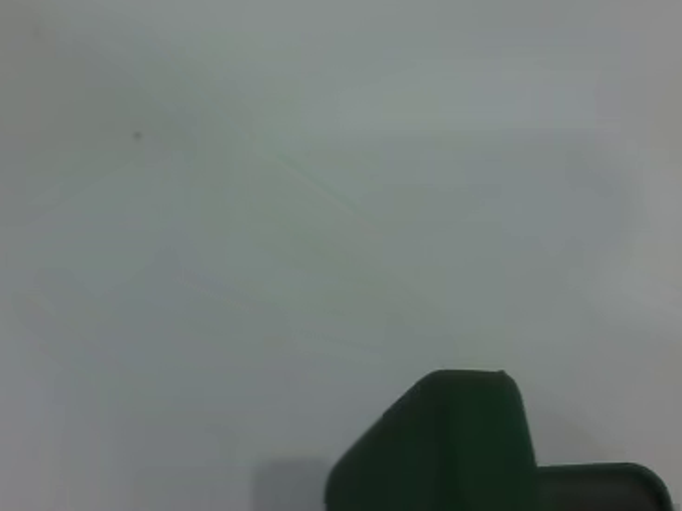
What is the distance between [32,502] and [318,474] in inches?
2.72

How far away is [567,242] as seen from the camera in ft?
1.039

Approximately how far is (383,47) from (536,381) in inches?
4.49

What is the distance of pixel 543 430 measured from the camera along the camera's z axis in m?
0.289

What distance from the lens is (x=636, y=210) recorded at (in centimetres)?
32.4

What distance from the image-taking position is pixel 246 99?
332mm

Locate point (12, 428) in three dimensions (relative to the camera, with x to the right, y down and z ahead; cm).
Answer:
(-8.1, 4.3, 27.6)

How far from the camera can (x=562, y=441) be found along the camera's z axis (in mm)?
288

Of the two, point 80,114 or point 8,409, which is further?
point 80,114

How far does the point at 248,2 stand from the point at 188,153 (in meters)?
0.059

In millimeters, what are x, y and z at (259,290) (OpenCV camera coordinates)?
(-22, 9, 301)

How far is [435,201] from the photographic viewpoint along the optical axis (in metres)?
0.320

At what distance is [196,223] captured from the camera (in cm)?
31.0

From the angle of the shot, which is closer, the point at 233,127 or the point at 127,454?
the point at 127,454

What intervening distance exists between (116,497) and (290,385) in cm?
5.2

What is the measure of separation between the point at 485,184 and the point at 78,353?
0.123 metres

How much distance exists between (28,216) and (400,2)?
0.134 m

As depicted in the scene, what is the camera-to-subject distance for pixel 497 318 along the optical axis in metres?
0.303

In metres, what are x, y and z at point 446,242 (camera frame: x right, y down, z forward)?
(0.029, -0.004, 0.314)

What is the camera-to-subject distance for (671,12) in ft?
1.185

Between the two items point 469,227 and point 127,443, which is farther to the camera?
point 469,227
